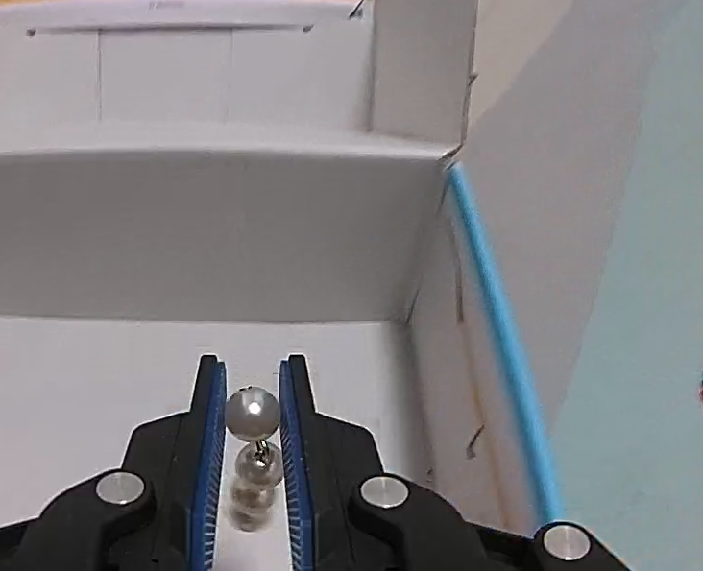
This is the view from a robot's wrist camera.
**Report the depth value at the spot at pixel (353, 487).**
3.3in

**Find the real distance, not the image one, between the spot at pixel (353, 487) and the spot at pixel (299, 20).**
17.0in

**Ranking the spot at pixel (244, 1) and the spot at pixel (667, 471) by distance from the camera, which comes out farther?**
The spot at pixel (244, 1)

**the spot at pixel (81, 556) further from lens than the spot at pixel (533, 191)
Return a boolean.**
False

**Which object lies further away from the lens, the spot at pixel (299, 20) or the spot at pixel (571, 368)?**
The spot at pixel (299, 20)

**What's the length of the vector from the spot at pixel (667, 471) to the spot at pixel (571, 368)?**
3.5in

